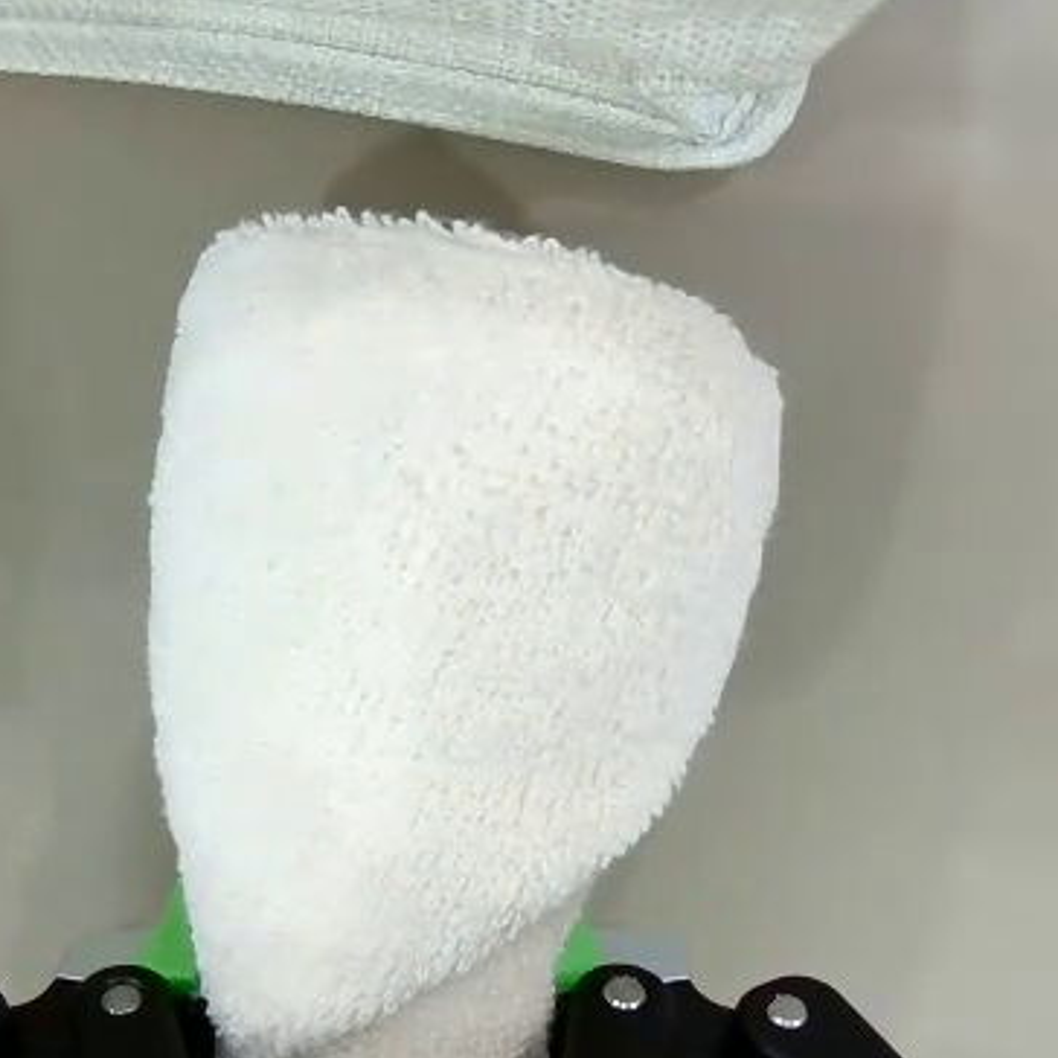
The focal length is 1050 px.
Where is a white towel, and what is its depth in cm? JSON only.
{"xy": [469, 457], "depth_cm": 9.3}
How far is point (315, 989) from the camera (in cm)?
10.0
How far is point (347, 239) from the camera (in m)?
0.10
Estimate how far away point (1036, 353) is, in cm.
15.8
